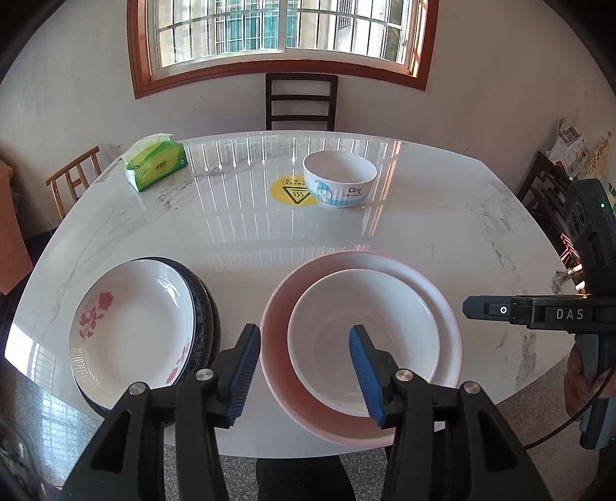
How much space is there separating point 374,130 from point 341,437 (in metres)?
1.36

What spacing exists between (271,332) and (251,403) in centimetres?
9.3

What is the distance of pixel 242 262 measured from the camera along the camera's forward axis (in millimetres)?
290

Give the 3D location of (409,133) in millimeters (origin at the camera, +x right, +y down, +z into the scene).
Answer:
(620, -775, 1126)

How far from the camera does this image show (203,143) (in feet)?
1.79

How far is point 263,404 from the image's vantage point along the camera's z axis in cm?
18.7

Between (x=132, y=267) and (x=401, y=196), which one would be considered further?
(x=401, y=196)

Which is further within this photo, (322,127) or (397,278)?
(322,127)

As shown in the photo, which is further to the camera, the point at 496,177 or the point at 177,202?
the point at 496,177

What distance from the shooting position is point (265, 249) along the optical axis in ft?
1.00

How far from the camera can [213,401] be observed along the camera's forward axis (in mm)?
67

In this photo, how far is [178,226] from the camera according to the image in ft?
1.09

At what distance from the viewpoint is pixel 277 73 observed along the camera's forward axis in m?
0.82

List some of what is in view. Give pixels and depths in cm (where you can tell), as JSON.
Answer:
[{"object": "rose-patterned plate", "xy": [130, 327], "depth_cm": 20.7}, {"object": "marble table", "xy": [442, 231], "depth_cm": 35.0}, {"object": "white-and-blue bowl", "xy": [338, 179]}, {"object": "white bowl", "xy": [340, 353]}, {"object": "larger pink bowl", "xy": [280, 308], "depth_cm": 16.6}, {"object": "yellow warning sticker", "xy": [293, 192], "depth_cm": 38.9}]

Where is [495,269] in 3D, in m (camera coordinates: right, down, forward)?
(0.323, 0.005, 0.303)

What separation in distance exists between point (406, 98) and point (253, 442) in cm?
145.4

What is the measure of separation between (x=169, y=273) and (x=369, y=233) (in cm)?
26.9

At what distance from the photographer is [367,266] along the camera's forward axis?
0.646 feet
